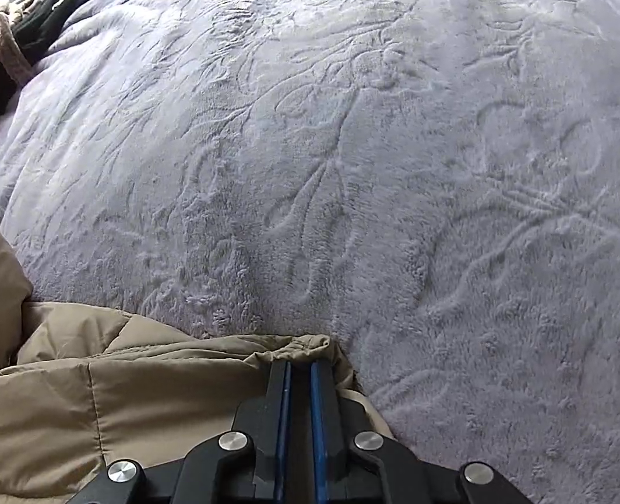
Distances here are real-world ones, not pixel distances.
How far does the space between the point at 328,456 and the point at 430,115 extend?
0.122 m

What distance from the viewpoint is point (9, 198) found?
0.245 metres

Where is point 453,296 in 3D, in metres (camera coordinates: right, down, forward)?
(0.043, 0.013, 0.100)

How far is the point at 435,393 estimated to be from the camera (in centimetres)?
9.2

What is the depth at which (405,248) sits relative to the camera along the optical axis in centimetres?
11.1

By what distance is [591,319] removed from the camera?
8.2 cm

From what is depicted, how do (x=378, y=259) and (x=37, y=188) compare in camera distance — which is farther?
(x=37, y=188)

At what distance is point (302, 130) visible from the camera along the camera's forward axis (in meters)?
0.145

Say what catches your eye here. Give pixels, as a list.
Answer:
- jacket (77,409)

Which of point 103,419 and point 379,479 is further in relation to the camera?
point 103,419

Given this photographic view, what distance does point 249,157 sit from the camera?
0.148 metres

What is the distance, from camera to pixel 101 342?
126 mm

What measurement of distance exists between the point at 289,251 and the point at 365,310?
0.111 feet

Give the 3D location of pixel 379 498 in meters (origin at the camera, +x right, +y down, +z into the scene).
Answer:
(0.014, 0.047, 0.057)

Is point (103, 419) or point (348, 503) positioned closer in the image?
point (348, 503)

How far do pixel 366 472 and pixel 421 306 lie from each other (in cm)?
5.3

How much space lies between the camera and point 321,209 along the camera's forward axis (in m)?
0.126

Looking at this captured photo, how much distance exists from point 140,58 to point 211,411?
27.9 centimetres
